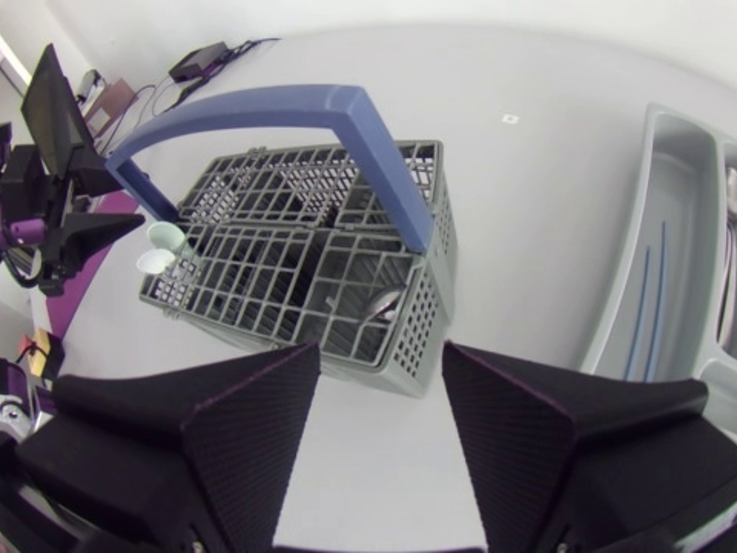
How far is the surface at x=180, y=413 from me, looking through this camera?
about 4.9 centimeters
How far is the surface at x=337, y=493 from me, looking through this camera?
about 23.7 centimeters
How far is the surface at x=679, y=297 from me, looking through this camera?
about 20.5 centimeters
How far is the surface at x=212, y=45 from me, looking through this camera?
about 83.0 centimeters
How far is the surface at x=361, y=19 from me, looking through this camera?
about 61.0 centimeters
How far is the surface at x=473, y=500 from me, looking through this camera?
about 20.5 centimeters
